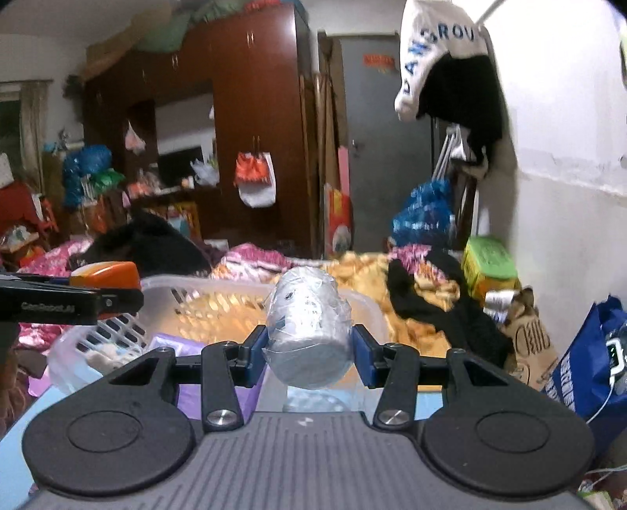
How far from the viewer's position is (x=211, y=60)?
6.642 ft

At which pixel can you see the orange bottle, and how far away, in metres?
(108, 275), 0.199 metres

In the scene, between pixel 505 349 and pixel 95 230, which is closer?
pixel 505 349

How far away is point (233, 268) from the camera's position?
124.4 centimetres

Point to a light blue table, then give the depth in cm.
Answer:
(427, 400), 28.9 cm

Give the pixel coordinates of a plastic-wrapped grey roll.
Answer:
(308, 334)

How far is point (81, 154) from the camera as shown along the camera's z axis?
88.72 inches

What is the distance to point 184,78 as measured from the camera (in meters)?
2.129

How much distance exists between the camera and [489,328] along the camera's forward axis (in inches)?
31.09

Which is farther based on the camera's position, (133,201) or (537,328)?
(133,201)

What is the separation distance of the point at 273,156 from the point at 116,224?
181.1 centimetres

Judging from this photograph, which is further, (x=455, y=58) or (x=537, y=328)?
(x=455, y=58)

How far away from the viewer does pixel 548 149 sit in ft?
2.065

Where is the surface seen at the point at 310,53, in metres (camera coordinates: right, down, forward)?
(0.001, -1.979, 2.290)

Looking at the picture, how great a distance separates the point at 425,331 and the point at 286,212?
186.6 centimetres

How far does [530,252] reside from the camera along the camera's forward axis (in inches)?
31.75

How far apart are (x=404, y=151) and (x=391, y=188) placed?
0.361m

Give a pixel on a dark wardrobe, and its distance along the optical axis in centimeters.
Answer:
(251, 130), 224.2 centimeters

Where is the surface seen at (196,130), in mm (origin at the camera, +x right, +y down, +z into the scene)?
(-1242, -1422, 2792)

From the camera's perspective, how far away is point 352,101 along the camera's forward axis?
7.437 ft

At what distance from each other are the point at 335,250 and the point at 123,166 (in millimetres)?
2430
